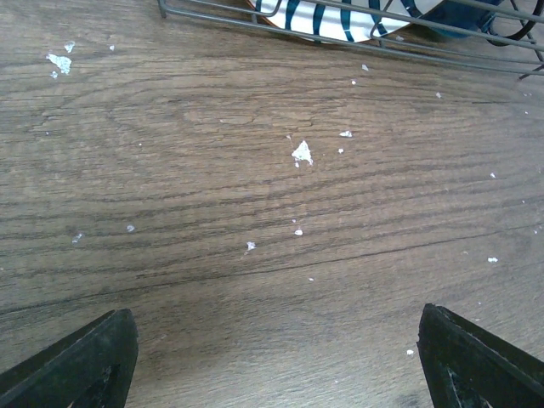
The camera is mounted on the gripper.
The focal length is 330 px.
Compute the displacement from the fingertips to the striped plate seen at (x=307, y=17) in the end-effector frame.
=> The TCP reaches the striped plate after a tool-frame translation of 2.4 cm to the right, 9.7 cm up and 21.9 cm forward.
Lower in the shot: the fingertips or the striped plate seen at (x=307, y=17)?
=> The fingertips are lower in the shot.
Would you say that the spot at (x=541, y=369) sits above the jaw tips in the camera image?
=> No.
